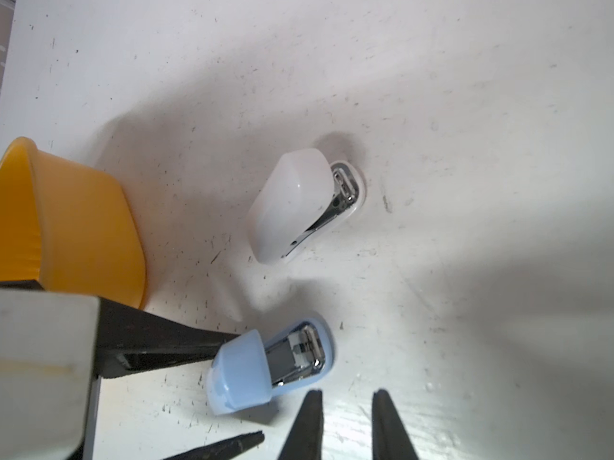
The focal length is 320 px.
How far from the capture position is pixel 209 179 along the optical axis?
0.226 m

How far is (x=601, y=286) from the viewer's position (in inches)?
3.66

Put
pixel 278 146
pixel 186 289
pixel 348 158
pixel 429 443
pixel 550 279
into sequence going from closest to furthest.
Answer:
pixel 550 279 < pixel 429 443 < pixel 348 158 < pixel 278 146 < pixel 186 289

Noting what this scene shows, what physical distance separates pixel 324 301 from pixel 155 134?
0.677 ft

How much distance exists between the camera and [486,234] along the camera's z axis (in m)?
0.116

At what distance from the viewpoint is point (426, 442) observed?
12.3cm

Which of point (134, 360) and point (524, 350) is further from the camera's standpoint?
point (134, 360)

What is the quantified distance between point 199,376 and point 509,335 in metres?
0.179

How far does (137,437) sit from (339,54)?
0.272 metres

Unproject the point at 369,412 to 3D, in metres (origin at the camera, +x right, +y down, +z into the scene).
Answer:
(0.028, 0.075, 0.139)

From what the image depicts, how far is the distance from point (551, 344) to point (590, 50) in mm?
98

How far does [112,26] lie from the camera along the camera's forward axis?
36.2cm

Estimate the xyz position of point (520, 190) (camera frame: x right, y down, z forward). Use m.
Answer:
(0.079, -0.014, 0.110)

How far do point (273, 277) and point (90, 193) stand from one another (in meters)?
0.156

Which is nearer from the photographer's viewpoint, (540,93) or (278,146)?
(540,93)

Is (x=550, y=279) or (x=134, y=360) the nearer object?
(x=550, y=279)

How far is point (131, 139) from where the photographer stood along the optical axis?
30.2 cm

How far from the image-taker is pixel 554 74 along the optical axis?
106mm

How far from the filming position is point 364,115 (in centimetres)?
15.5

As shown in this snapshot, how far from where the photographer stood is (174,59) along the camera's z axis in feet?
0.898

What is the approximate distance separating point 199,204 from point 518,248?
7.61 inches

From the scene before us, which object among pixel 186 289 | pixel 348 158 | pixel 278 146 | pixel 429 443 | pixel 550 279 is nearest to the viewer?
pixel 550 279

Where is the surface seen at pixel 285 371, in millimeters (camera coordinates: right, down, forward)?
(-8, 59, 146)
